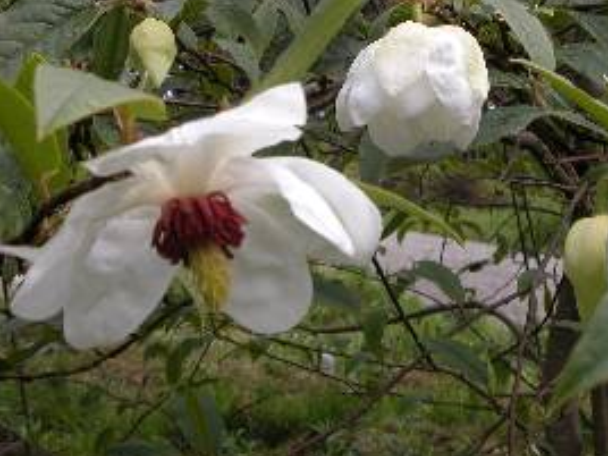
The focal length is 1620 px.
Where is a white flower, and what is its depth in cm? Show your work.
Position in the image: (198, 225)
Opposite edges: (17, 293), (348, 180)
Apparent size = √((348 − 17)² + (293 − 180)²) = 350 px
True size ≈ 10.2 cm
Distance = focal length × true size / apparent size = 1620 × 10.2 / 350 = 47.2 cm
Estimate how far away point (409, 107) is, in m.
0.535
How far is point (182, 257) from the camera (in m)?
0.474
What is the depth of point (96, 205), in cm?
45.1
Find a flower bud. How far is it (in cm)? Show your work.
Position in the image: (416, 89)
Opposite edges: (336, 114), (484, 66)
Apparent size = √((484 − 336)² + (114 − 66)²) = 156 px
True size ≈ 5.2 cm
Distance = focal length × true size / apparent size = 1620 × 5.2 / 156 = 54.0 cm
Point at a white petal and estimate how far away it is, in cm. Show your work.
Position in the image: (214, 139)
Opposite edges: (100, 175), (305, 107)
Apparent size = √((305 − 100)² + (175 − 107)²) = 216 px
True size ≈ 5.7 cm
Distance = focal length × true size / apparent size = 1620 × 5.7 / 216 = 42.8 cm
